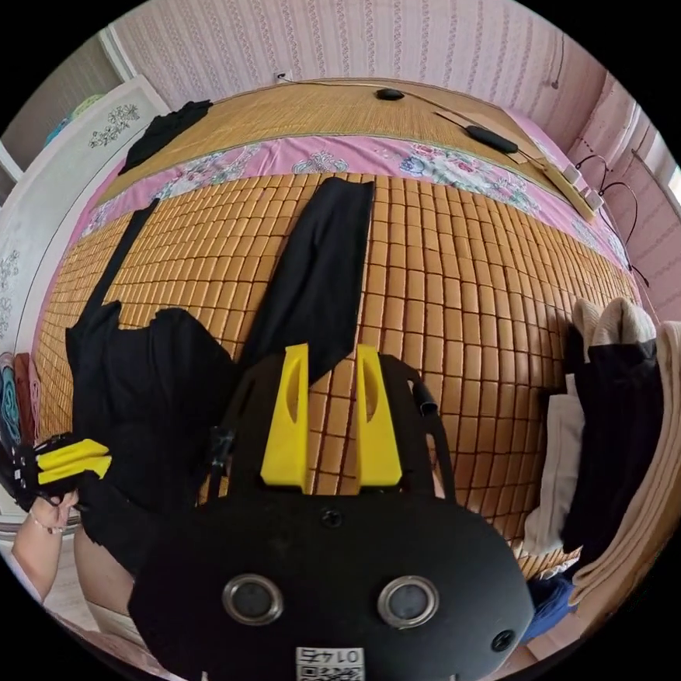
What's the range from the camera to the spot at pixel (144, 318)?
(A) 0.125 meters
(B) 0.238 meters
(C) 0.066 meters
B
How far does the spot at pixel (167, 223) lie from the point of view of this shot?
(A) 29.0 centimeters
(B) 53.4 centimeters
A
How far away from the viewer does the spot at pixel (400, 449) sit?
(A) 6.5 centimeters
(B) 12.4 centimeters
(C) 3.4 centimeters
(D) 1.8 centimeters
A
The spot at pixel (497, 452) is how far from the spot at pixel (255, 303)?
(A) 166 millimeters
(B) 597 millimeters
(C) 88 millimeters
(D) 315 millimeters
D
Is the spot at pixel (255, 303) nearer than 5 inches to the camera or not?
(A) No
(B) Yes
A
